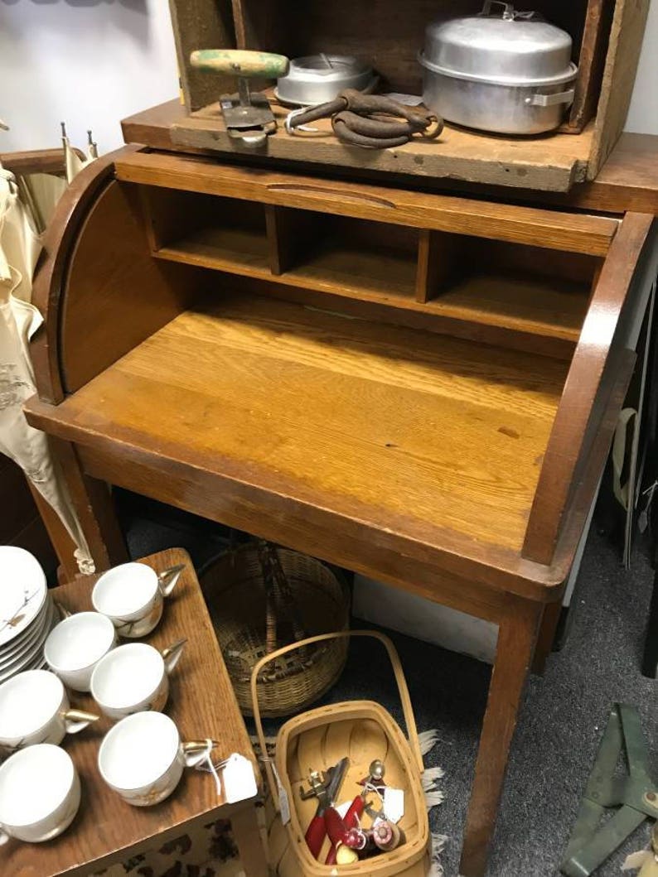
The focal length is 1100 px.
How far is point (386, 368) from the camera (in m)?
1.307
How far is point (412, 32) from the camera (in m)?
1.222
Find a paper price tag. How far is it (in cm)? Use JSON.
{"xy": [282, 797], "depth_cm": 131.7}
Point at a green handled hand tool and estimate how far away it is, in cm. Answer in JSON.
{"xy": [245, 102], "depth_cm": 117.3}
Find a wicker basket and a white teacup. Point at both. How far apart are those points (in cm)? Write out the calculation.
Wicker basket: at (250, 628), depth ≈ 168.3 cm
White teacup: at (147, 758), depth ≈ 111.5 cm
Offset in the image plane ≈ 7.3 cm
Depth offset = 168.3 − 111.5 = 56.8 cm
Straight-line distance = √(offset in the image plane² + depth offset²) = √(7.3² + 56.8²) = 57.3 cm
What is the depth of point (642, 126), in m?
1.227
